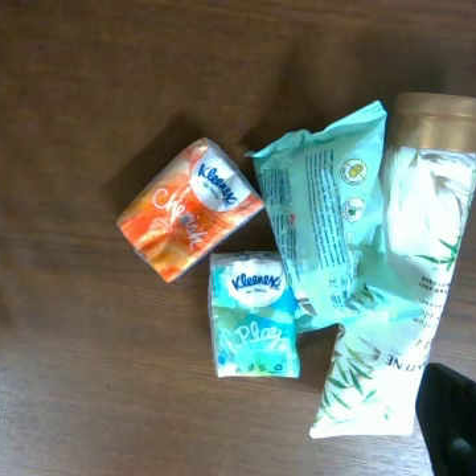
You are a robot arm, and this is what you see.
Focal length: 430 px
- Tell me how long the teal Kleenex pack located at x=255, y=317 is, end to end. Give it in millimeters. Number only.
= 76
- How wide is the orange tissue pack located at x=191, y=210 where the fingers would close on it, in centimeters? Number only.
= 5.3
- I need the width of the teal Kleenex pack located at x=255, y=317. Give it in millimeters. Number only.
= 50
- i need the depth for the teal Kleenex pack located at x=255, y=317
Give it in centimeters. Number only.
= 25.4
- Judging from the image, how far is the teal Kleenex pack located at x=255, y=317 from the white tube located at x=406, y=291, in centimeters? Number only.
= 8.4
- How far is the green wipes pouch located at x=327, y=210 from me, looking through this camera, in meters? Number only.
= 0.224
